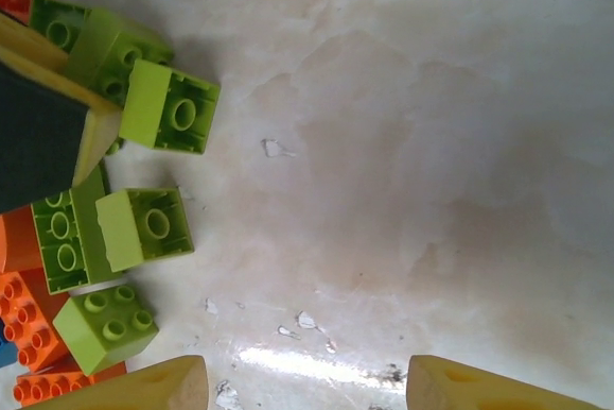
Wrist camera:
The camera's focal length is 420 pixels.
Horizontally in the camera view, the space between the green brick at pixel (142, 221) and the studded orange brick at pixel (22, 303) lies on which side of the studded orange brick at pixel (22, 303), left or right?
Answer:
right
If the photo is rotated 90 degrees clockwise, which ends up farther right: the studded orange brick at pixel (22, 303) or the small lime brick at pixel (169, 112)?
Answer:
the small lime brick
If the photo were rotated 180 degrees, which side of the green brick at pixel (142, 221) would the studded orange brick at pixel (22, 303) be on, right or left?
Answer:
right
